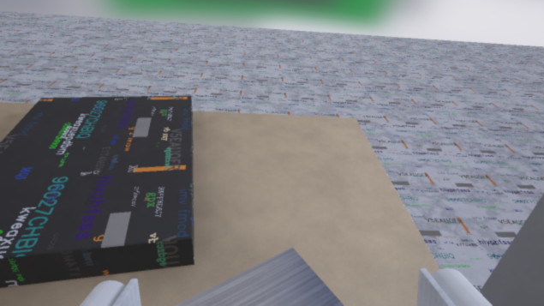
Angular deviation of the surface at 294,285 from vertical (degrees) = 90
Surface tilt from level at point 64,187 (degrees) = 0
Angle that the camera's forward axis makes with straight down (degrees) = 58
